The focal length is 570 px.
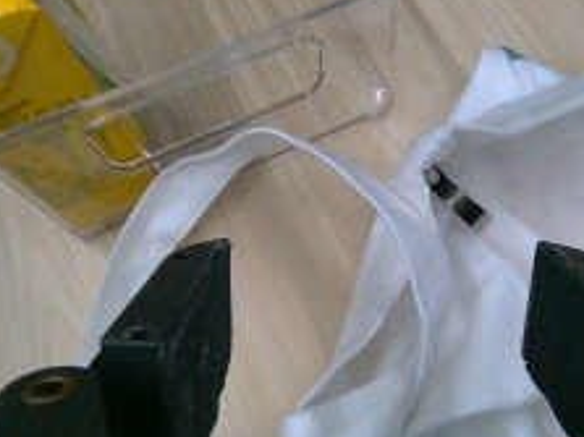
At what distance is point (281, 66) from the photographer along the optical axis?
268 mm

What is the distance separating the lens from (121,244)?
0.221 meters

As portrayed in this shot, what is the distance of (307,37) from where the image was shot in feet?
0.617

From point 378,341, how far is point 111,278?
4.20 inches

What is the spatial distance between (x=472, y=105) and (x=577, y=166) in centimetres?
4.7

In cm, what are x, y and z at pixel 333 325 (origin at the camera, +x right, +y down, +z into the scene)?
(1.6, 4.1, 21.8)

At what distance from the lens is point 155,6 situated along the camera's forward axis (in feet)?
0.959

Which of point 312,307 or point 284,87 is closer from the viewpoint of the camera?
point 312,307

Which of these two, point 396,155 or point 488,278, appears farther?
point 396,155

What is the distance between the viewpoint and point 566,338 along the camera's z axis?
8.4 centimetres

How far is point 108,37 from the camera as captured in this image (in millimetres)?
287

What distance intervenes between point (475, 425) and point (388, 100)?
0.140 meters

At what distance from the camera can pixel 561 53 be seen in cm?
25.4

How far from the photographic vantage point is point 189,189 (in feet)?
0.740

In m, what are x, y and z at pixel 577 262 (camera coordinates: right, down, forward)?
(0.045, 0.007, 0.086)

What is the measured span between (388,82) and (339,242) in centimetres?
7.3

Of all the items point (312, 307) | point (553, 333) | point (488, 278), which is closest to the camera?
point (553, 333)

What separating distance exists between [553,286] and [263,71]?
8.04 inches

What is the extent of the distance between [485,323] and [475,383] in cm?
2.4

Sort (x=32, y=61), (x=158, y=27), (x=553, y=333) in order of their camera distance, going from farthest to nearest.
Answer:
1. (x=158, y=27)
2. (x=32, y=61)
3. (x=553, y=333)

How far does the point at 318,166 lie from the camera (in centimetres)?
24.5

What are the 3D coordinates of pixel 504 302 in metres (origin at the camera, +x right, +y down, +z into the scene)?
(0.073, 0.029, 0.191)

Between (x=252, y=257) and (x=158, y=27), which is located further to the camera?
(x=158, y=27)
